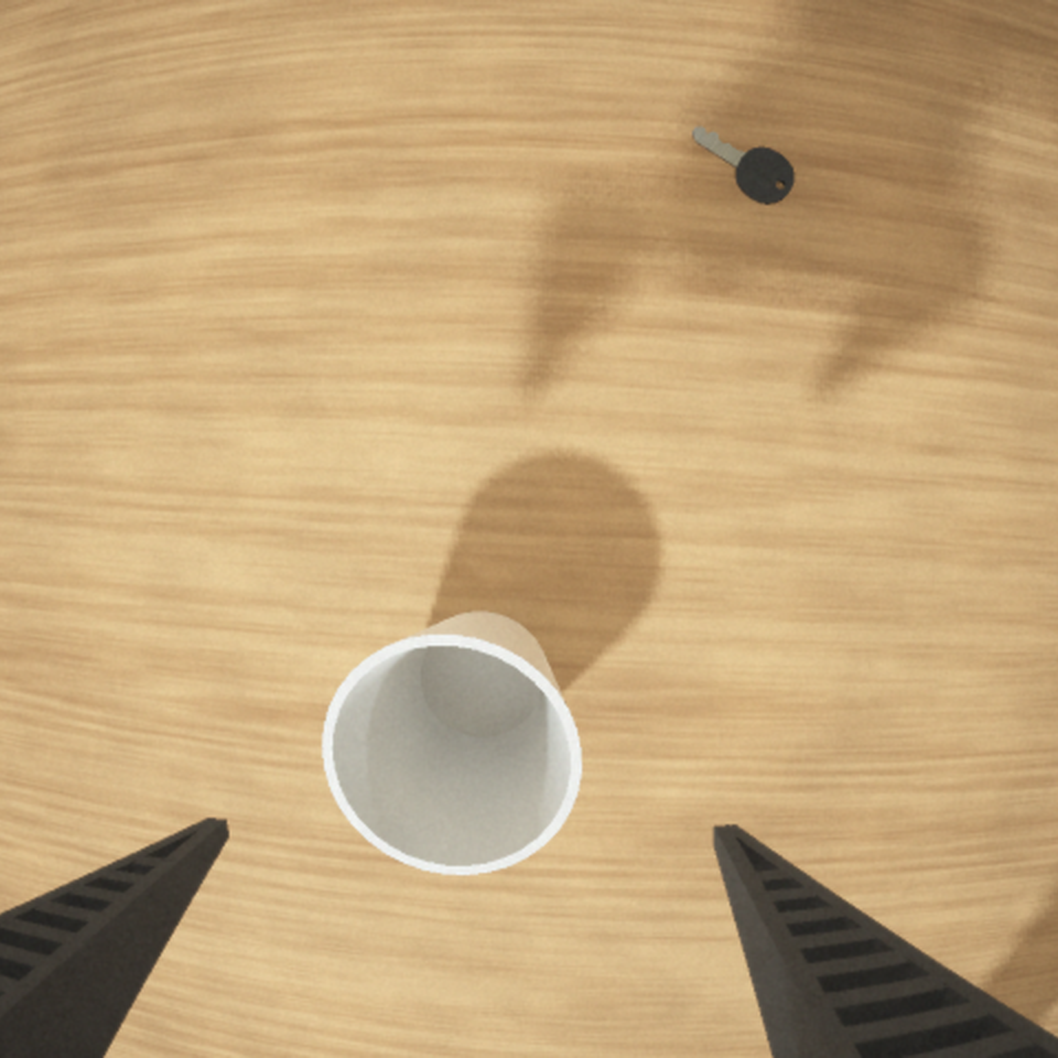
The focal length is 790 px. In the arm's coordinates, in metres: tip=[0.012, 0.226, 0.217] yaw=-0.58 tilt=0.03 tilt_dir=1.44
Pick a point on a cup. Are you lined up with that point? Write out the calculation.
Cup: pixel (455, 748)
Spot straight below the gripper: (515, 644)
Error right in the image ≈ -0.023 m
Error up in the image ≈ -0.038 m
Image right, in the arm's axes = (cos(yaw), sin(yaw)) = (cos(-0.58), sin(-0.58)) = (0.836, -0.548)
Image up, in the arm's axes = (-sin(yaw), cos(yaw)) = (0.548, 0.836)
Move = error right × image right + error up × image up = -0.023 × (0.836, -0.548) + (-0.038) × (0.548, 0.836) = (-0.040, -0.019) m
Goal = tip + move = (0.012, 0.226) + (-0.040, -0.019) = (-0.028, 0.207) m
Distance to move = √((-0.040)² + (-0.019)²) = 0.044 m
Lined up (within 0.02 m)? 0.044 ≥ 0.02, so no
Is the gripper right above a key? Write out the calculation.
Key: pixel (752, 168)
Spot straight below the gripper: (515, 644)
Error right in the image ≈ 0.095 m
Error up in the image ≈ 0.182 m
Image right, in the arm's axes = (cos(yaw), sin(yaw)) = (cos(-0.58), sin(-0.58)) = (0.836, -0.548)
Image up, in the arm's axes = (-sin(yaw), cos(yaw)) = (0.548, 0.836)
Move = error right × image right + error up × image up = 0.095 × (0.836, -0.548) + 0.182 × (0.548, 0.836) = (0.179, 0.100) m
Goal = tip + move = (0.012, 0.226) + (0.179, 0.100) = (0.191, 0.326) m
Distance to move = √(0.179² + 0.100²) = 0.205 m
Lined up (within 0.02 m)? 0.205 ≥ 0.02, so no
